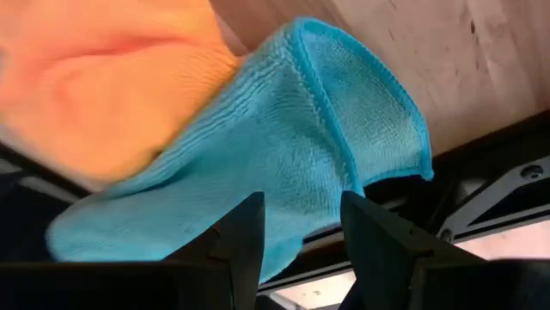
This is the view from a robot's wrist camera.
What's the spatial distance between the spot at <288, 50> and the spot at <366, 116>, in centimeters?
~5.4 centimeters
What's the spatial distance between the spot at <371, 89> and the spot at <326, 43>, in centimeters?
~3.2 centimeters
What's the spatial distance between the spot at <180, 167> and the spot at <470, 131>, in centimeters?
~16.6 centimeters
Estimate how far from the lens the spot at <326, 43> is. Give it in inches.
~4.4 inches
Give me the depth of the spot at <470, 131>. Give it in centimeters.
~16.5 centimeters
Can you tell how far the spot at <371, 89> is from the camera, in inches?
~5.0 inches
